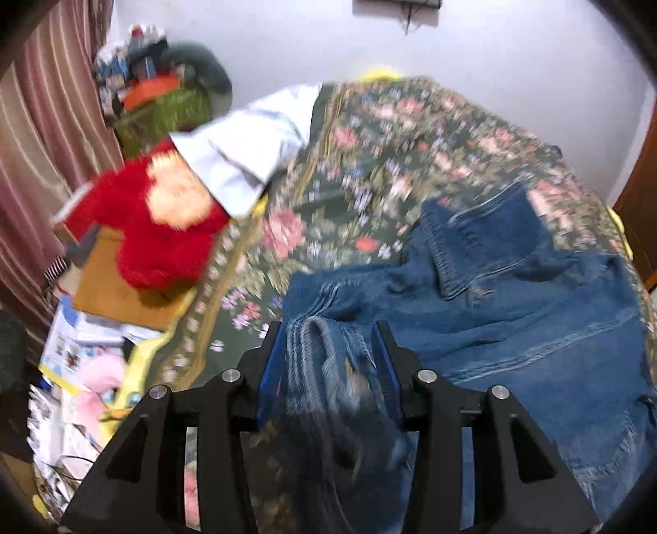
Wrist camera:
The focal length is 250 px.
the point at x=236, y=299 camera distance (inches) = 8.2
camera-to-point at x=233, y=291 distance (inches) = 8.5
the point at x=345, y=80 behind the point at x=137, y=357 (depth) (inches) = 34.7
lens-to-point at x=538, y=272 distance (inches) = 8.6
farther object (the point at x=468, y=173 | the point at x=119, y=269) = point at x=468, y=173
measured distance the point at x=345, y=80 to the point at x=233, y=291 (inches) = 52.5
